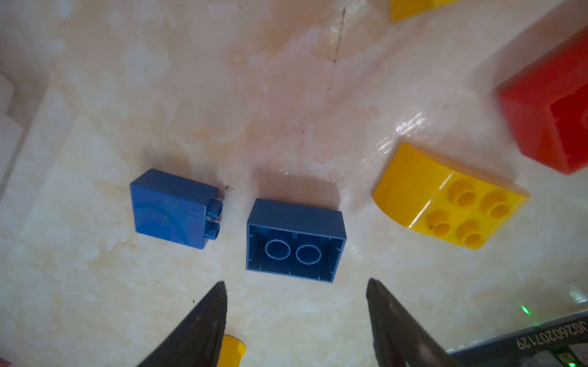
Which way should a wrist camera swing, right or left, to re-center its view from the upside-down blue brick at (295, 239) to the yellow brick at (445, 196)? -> right
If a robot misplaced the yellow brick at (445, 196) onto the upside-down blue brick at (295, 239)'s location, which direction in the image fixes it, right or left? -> right
